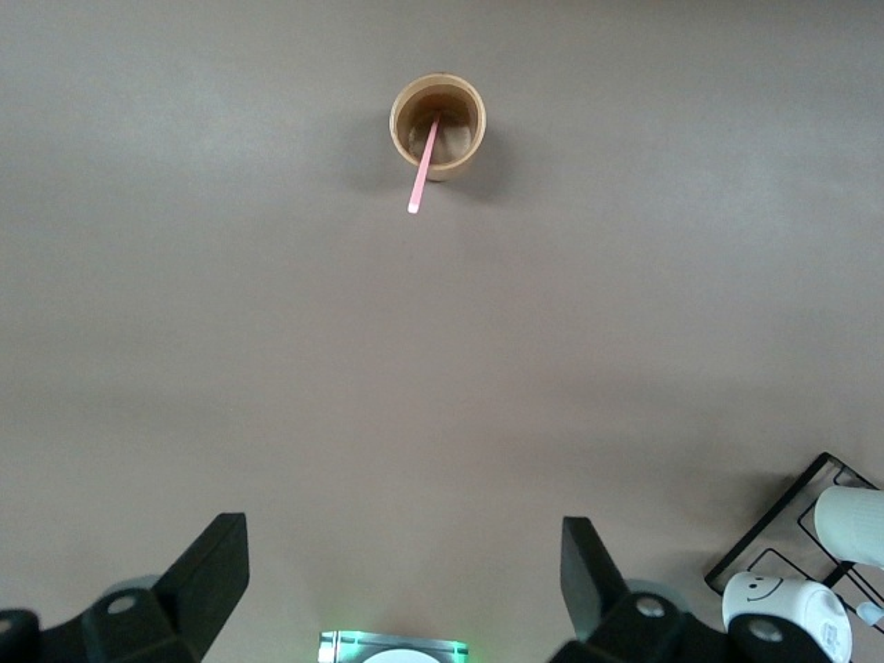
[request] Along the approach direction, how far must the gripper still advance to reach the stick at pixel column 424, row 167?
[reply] around 32.0 centimetres
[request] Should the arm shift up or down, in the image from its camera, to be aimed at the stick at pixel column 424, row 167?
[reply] up
